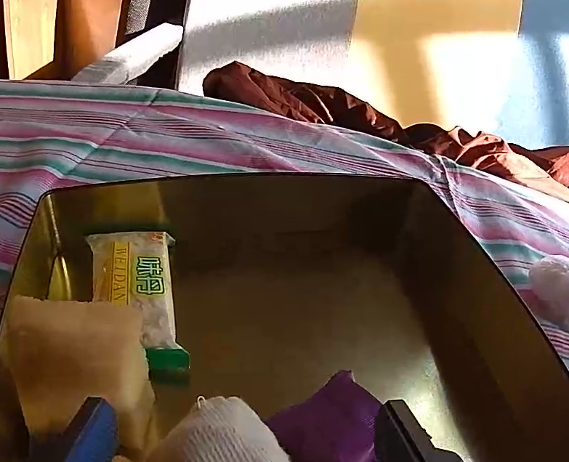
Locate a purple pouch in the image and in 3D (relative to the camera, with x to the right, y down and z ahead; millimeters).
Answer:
(334, 439), at (23, 89, 177)

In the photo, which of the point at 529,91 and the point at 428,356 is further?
the point at 529,91

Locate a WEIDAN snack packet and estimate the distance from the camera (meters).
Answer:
(138, 285), 0.247 meters

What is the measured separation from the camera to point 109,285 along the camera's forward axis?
24.1cm

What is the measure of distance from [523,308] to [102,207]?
27.4cm

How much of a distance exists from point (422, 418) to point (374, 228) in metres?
0.160

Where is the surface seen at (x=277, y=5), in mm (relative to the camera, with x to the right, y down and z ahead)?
(-5, -514, 923)

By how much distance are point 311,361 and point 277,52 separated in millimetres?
865

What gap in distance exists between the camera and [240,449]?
15.2 cm

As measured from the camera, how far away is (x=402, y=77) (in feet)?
3.141

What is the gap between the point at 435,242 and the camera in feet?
1.051

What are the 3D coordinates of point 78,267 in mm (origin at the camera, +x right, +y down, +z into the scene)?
(-139, 23, 278)

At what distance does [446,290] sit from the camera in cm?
30.9

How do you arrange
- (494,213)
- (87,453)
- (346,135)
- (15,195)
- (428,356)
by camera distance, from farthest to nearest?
(346,135) → (494,213) → (15,195) → (428,356) → (87,453)

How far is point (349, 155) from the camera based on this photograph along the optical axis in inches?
18.21

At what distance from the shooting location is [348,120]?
1.961ft

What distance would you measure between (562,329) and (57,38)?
4.822 feet

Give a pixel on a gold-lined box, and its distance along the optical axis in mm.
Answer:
[500,301], 256 mm

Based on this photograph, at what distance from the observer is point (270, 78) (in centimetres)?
61.7

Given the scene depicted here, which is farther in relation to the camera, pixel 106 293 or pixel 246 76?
pixel 246 76
